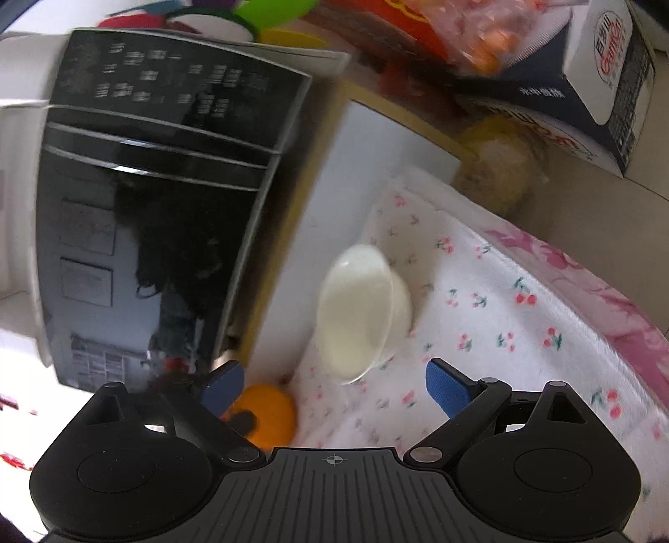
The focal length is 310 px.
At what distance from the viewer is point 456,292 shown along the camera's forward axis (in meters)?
0.200

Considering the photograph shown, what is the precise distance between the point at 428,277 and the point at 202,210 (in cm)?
19.5

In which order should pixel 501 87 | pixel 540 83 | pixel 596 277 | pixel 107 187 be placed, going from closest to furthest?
pixel 596 277
pixel 107 187
pixel 540 83
pixel 501 87

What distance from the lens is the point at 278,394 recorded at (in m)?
0.384

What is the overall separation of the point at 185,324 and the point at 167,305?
31 millimetres

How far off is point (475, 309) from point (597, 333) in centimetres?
8.4

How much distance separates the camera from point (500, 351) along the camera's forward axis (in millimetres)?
160

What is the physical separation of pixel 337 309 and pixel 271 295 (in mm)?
112

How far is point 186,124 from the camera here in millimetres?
202

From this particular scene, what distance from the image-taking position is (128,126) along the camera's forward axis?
0.183 metres

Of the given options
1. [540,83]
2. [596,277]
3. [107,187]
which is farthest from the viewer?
[540,83]

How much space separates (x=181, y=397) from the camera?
77 millimetres

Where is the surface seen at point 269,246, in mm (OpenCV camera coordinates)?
(-76, -47, 349)

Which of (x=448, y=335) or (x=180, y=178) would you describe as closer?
(x=448, y=335)

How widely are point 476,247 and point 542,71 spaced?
23.6 cm

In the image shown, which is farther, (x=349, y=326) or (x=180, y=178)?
(x=349, y=326)

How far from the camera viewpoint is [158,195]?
22.6 centimetres

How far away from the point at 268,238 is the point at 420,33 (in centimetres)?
34.0

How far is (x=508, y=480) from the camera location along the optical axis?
44 mm

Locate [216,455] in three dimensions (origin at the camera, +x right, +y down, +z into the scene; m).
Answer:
(-0.025, 0.035, 0.055)

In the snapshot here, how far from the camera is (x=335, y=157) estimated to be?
0.298 meters

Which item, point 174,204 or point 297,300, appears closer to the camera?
point 174,204

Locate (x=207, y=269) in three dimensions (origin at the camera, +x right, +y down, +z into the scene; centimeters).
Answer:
(-12.3, -1.8, 27.9)
